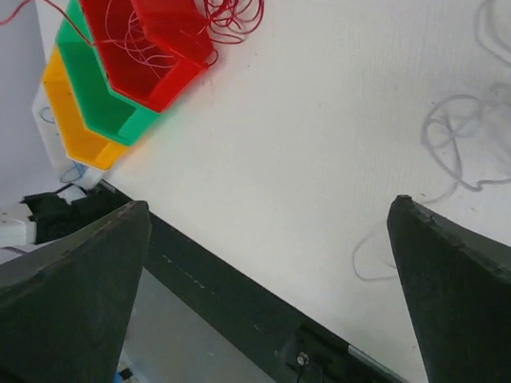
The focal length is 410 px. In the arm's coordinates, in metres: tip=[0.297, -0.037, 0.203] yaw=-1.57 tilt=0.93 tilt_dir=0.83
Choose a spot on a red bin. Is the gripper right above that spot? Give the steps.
Red bin: pixel (146, 24)
Spot straight below the gripper: (468, 123)
Offset right in the picture ≈ -0.286 m
Offset up in the picture ≈ 0.067 m
Picture right, in the arm's axes = (cos(yaw), sin(yaw)) = (cos(-1.57), sin(-1.57)) = (0.001, -1.000)
Picture up, in the arm's axes = (-sin(yaw), cos(yaw)) = (1.000, 0.001)
Move = offset right · picture right + offset up · picture up = -0.286 · (0.001, -1.000) + 0.067 · (1.000, 0.001) = (0.067, 0.286) m
New position = tip + move = (0.297, -0.037) + (0.067, 0.286) = (0.364, 0.249) m
Distance to move = √(0.067² + 0.286²) = 0.294 m
Lined up (within 0.02 m)? 0.294 ≥ 0.02, so no
